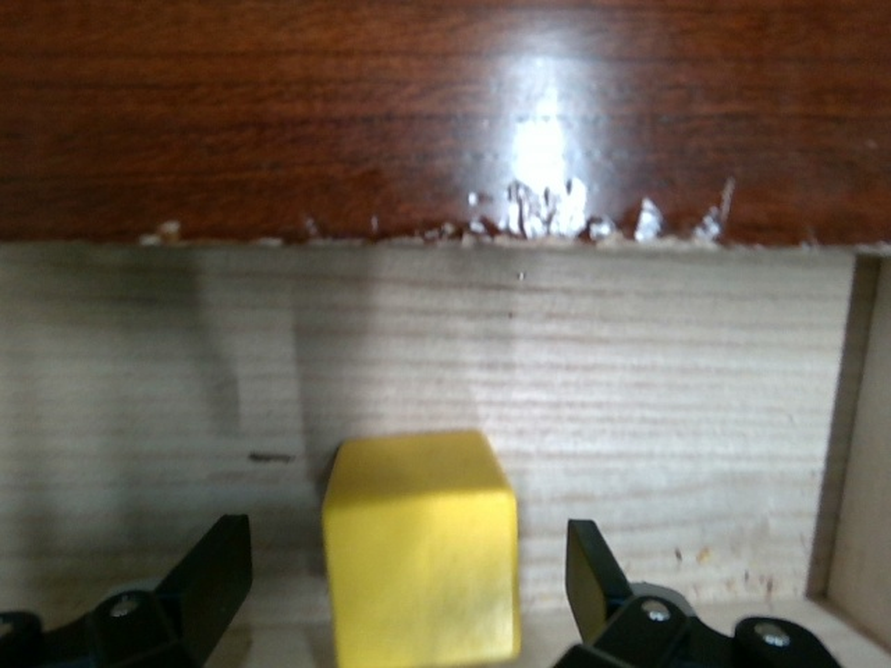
What vertical correction in the tool frame aligns the tool tip with the yellow block located at (419, 514)?
up: 1.7 centimeters
